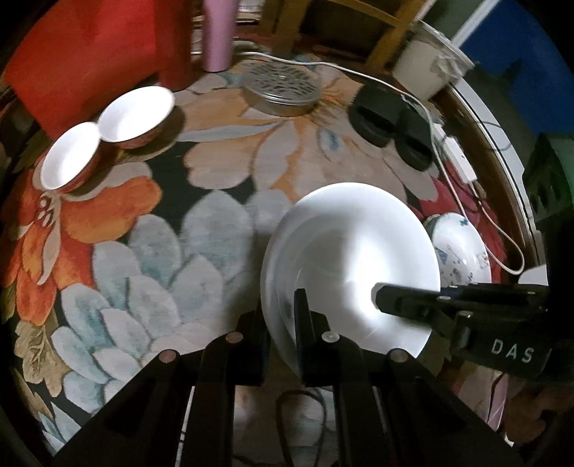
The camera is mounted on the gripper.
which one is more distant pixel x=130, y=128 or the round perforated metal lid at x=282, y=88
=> The round perforated metal lid at x=282, y=88
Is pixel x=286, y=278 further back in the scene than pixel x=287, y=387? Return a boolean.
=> False
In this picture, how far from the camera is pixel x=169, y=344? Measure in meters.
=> 0.188 meters
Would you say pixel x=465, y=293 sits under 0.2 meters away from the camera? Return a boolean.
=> True
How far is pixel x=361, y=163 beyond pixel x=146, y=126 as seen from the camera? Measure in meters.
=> 0.091 meters
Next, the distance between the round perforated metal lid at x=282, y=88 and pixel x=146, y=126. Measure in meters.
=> 0.213 meters
